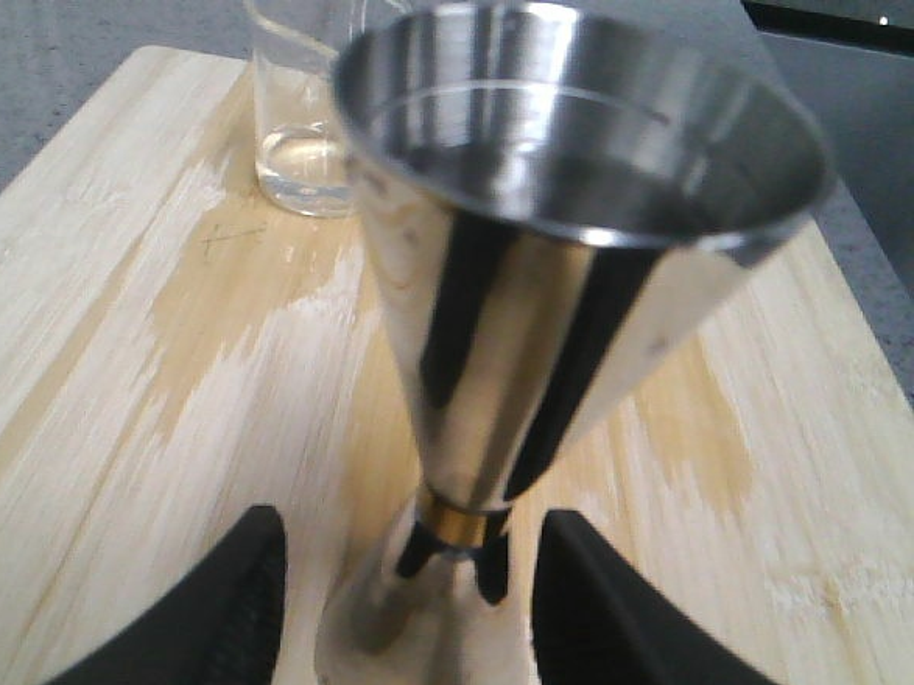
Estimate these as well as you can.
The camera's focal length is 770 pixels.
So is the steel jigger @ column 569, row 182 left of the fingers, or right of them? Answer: Right.
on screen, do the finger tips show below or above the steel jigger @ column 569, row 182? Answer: Below.
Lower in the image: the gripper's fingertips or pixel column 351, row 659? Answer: Pixel column 351, row 659.
